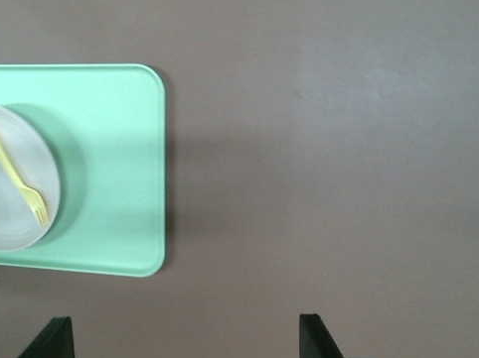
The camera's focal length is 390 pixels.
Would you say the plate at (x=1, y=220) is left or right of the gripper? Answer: Easy: left.
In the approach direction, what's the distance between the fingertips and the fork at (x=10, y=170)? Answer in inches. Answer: That'd be 13 in.
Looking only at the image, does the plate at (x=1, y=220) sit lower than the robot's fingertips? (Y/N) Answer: N.
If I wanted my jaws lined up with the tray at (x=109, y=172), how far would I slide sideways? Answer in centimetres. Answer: That's 12 cm left.
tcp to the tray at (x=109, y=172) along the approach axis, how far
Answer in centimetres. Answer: Estimated 33 cm.
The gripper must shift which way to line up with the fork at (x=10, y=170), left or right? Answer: Easy: left.
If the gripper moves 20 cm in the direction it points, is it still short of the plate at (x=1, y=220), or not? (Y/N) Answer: Y.
